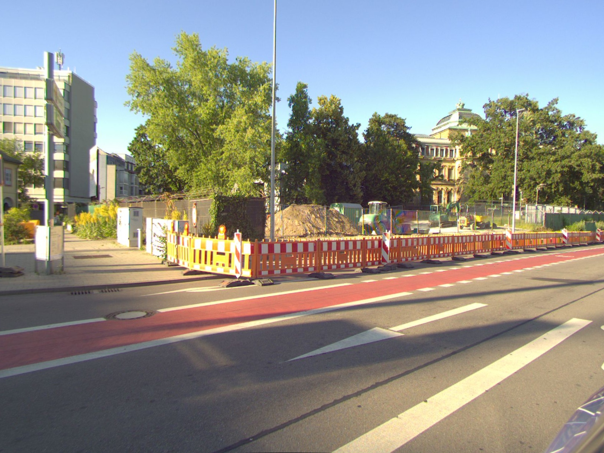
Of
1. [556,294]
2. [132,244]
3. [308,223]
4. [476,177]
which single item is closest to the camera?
[556,294]

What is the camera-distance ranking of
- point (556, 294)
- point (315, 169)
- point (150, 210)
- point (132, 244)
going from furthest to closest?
point (315, 169) → point (150, 210) → point (132, 244) → point (556, 294)

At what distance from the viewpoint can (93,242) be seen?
1911cm

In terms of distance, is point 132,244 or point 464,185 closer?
point 132,244

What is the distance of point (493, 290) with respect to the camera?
28.5 feet

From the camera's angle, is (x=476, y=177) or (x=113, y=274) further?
(x=476, y=177)

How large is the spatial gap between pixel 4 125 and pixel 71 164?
41.3 ft

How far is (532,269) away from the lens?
12672mm

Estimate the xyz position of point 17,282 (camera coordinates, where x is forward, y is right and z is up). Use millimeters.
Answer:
(8580, -6680, -1258)

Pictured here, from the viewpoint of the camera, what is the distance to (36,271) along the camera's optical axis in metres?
9.94

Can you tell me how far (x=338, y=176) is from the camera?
55.9 meters

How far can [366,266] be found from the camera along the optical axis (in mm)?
12482

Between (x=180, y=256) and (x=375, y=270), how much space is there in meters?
6.17

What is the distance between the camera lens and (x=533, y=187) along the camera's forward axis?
59448mm

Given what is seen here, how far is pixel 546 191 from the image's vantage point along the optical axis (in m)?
61.3

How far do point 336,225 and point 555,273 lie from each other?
15197mm

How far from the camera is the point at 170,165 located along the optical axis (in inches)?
1846

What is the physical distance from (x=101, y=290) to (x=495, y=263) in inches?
527

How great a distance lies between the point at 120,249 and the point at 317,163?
108ft

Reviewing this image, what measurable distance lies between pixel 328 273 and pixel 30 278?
7720 millimetres

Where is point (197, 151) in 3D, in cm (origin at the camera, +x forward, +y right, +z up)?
(4241, -1203, 827)

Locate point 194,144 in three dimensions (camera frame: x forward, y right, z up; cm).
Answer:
(4328, -1260, 930)
